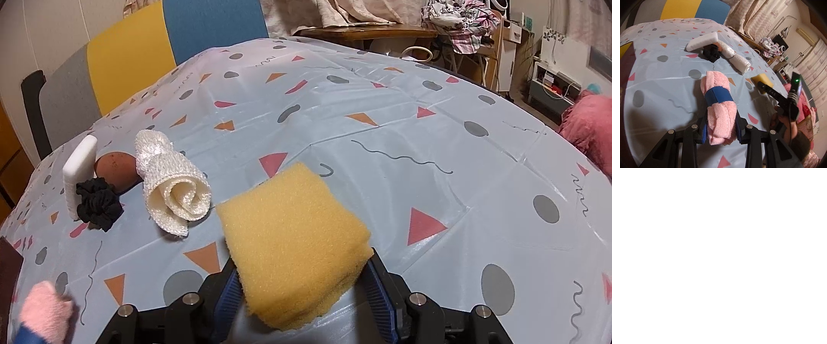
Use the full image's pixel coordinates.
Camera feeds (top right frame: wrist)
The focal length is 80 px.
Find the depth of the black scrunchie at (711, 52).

20.8 cm.

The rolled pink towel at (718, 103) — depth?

9.9 cm.

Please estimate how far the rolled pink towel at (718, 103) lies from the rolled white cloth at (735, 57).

21.7 cm.

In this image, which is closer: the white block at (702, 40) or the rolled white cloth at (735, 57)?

The white block.

